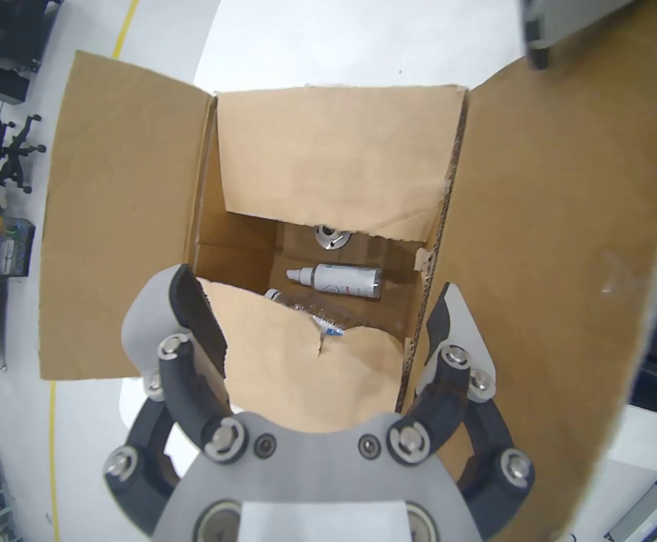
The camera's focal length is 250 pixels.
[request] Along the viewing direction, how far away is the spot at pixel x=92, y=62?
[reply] 187 mm
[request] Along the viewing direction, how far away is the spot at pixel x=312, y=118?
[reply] 213 mm
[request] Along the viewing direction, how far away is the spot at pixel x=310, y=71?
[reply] 377 mm
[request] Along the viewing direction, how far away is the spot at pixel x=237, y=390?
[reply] 228 mm
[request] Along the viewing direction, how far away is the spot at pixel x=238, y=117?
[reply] 238 mm
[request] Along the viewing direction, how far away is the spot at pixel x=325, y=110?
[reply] 207 mm
